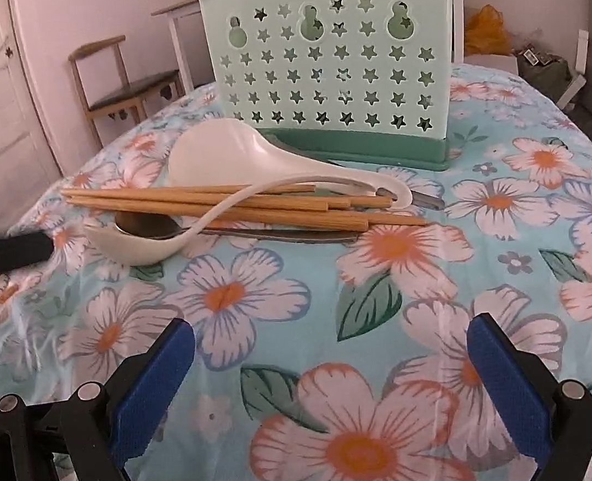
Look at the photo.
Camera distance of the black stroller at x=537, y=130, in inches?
Not in view.
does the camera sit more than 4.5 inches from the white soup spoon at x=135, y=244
Yes.
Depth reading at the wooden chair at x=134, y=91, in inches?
48.1 inches.
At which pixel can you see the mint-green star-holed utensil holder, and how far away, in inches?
x=332, y=85, 8.3 inches
